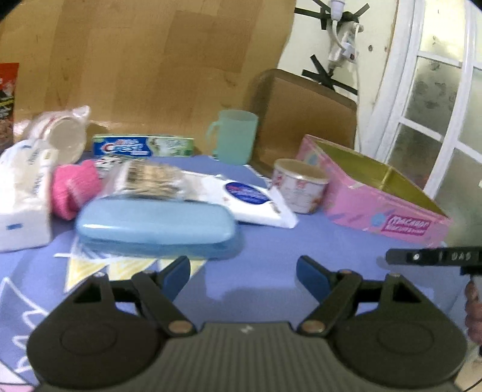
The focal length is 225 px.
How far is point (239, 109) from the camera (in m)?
0.487
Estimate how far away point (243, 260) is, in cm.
20.1
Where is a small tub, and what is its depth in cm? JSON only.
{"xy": [298, 185], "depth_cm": 29.1}
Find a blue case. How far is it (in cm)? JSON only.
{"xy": [155, 223], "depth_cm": 16.7}
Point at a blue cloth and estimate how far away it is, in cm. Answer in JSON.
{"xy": [271, 250], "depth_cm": 22.3}
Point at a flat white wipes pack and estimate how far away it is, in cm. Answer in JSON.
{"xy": [247, 197], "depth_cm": 26.0}
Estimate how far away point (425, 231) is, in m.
0.309
